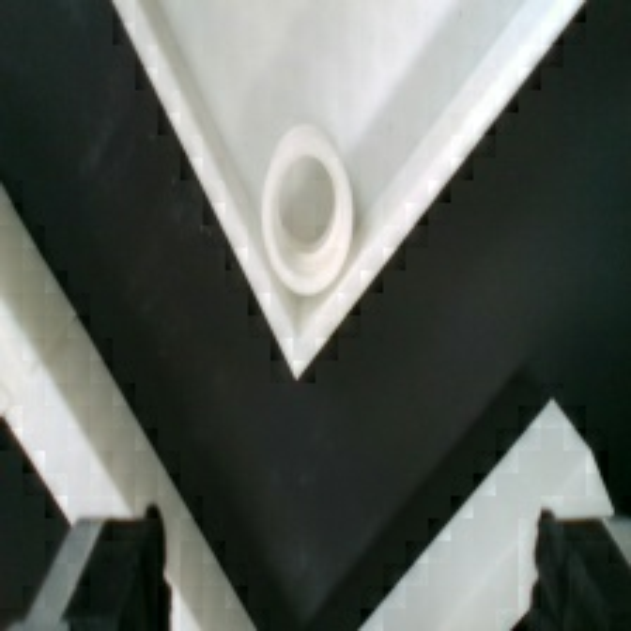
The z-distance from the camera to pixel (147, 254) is 7 inches.
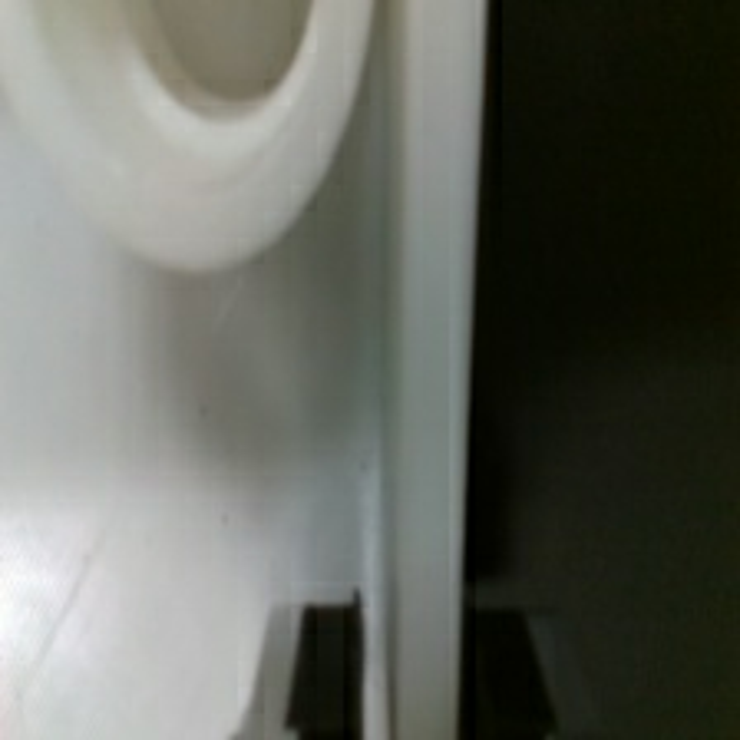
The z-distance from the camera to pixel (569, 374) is 3 inches.
